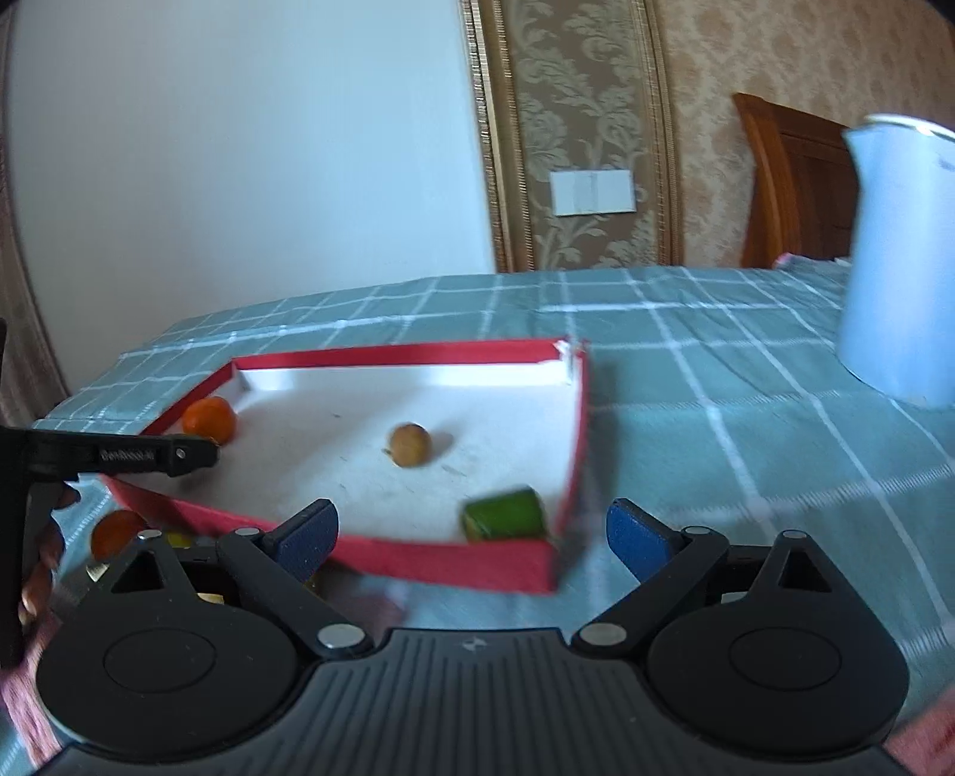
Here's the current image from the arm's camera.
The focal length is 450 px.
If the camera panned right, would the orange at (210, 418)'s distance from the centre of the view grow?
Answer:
yes
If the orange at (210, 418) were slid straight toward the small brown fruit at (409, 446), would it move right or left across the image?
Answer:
right
